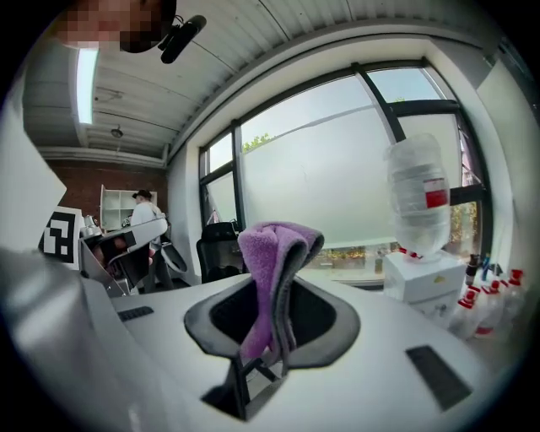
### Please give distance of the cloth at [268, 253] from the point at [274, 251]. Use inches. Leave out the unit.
0.2

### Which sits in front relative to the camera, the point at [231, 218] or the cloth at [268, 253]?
cloth at [268, 253]

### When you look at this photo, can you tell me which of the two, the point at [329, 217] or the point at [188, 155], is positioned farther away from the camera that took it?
point at [188, 155]

